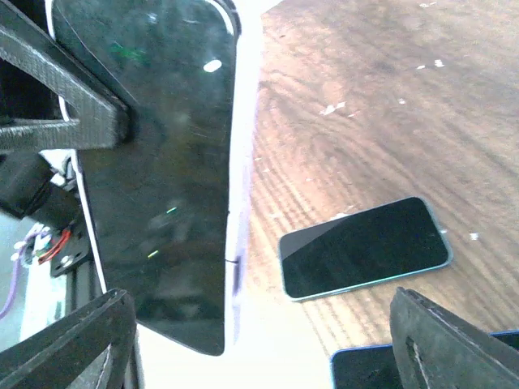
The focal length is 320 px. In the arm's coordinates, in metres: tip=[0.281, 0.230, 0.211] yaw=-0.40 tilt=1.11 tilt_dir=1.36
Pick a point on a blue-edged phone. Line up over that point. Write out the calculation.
Blue-edged phone: pixel (392, 241)
Spot straight below the gripper: (352, 381)
Error right in the image: about 0.053 m
Error up in the image: about 0.107 m
Image right, in the arm's axes = (cos(yaw), sin(yaw)) = (cos(-0.40), sin(-0.40)) = (0.921, -0.389)
Image up, in the arm's axes = (-sin(yaw), cos(yaw)) = (0.389, 0.921)
Move = error right * image right + error up * image up = 0.053 * (0.921, -0.389) + 0.107 * (0.389, 0.921) = (0.090, 0.078) m
Target = tip + move = (0.281, 0.230) + (0.090, 0.078) = (0.371, 0.308) m
Length of the move = sqrt(0.090^2 + 0.078^2) = 0.119 m
Lined up already (within 0.02 m)? 0.119 >= 0.02, so no
